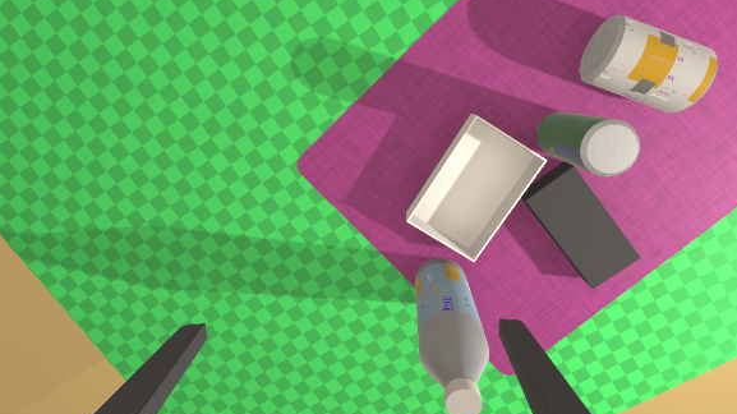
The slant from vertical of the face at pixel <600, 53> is 1°.
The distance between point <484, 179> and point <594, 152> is 15.9 cm.
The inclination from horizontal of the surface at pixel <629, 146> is 0°.
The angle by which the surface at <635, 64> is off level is 17°.
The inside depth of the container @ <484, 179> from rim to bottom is 3.6 cm.
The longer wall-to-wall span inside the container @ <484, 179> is 14.6 cm.
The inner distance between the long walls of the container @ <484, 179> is 9.4 cm.
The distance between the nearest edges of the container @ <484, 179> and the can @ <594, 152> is 0.8 cm.
